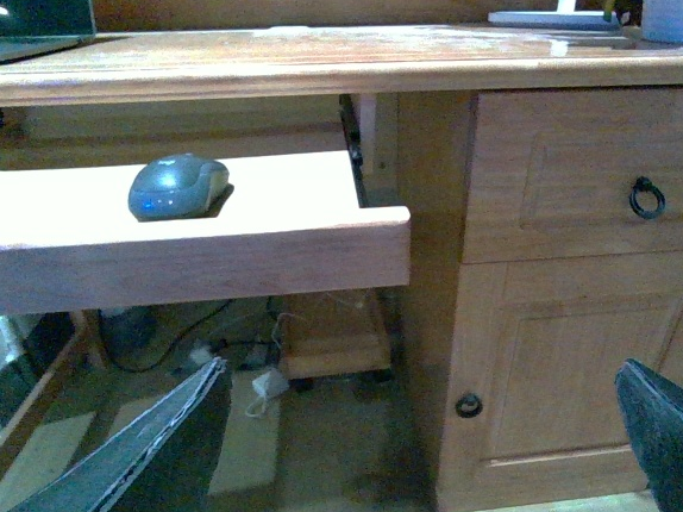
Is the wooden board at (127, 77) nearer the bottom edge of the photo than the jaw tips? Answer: no
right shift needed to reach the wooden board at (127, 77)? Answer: no
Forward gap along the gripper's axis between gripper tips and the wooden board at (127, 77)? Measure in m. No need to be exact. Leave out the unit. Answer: 0.35
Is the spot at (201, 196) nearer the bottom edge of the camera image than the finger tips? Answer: no
